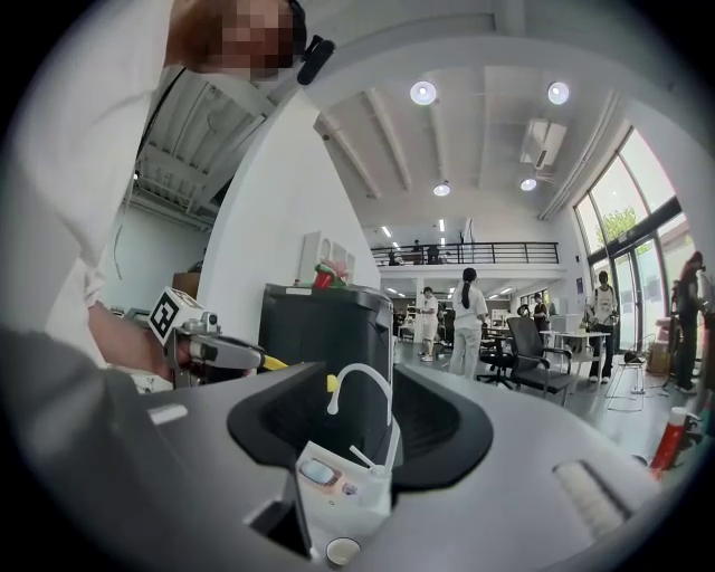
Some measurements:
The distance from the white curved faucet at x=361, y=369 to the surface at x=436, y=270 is 228.0 inches.
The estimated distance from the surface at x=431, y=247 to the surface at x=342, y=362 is 238.4 inches.
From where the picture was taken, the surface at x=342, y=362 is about 22.9 inches away.
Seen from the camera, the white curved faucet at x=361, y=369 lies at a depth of 13.9 inches.
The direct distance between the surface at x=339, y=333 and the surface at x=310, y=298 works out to 6.6 inches.
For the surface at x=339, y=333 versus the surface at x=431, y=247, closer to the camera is the surface at x=339, y=333.
